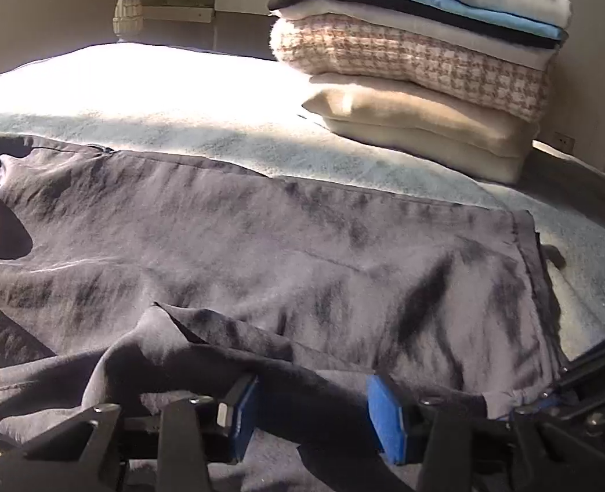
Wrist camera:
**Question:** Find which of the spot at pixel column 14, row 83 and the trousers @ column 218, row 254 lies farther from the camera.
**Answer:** the spot at pixel column 14, row 83

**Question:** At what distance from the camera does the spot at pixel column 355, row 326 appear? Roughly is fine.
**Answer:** ~22 cm

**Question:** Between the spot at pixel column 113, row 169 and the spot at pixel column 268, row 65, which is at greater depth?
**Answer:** the spot at pixel column 268, row 65

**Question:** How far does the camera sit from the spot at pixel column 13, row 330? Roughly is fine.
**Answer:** ~18 cm

